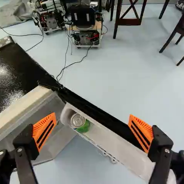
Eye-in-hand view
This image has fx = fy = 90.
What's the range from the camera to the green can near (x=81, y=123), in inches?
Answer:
12.3
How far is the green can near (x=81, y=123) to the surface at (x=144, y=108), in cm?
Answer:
101.8
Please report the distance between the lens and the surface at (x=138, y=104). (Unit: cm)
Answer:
111.1
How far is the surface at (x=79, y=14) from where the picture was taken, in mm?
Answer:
1228
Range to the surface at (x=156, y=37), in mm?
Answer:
1761
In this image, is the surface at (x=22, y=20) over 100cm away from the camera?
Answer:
Yes
